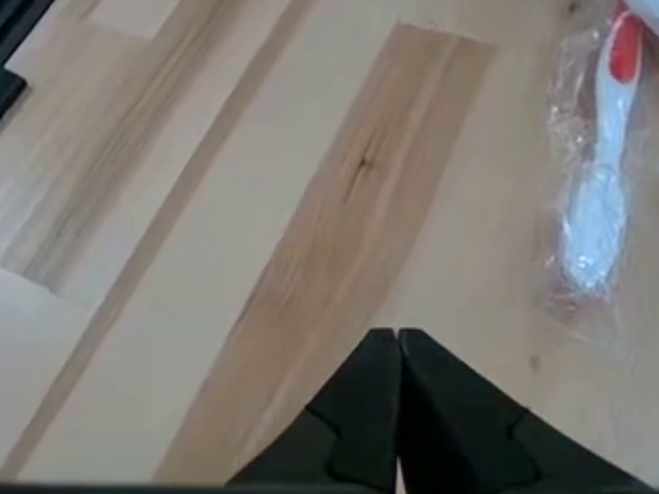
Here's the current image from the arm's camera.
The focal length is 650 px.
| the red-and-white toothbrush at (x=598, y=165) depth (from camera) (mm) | 179 |
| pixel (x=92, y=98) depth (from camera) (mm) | 239 |
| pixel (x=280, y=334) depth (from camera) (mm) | 188 |
